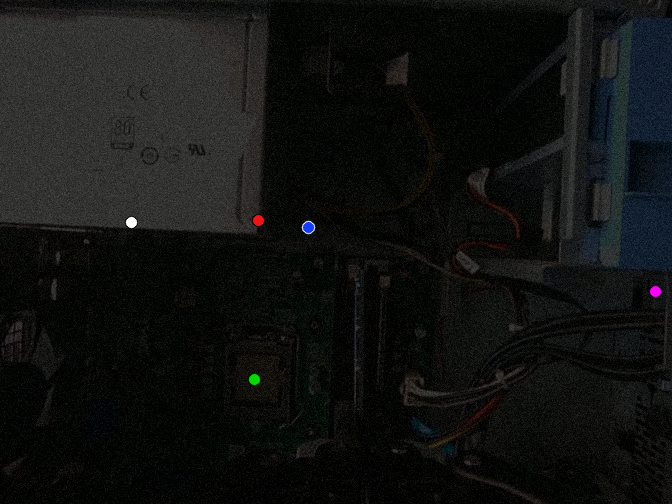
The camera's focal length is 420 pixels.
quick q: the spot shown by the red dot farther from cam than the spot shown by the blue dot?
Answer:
No.
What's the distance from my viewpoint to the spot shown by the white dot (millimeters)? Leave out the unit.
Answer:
150
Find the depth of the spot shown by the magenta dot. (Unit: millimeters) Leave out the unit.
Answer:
281
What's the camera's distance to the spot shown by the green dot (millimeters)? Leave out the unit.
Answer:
286
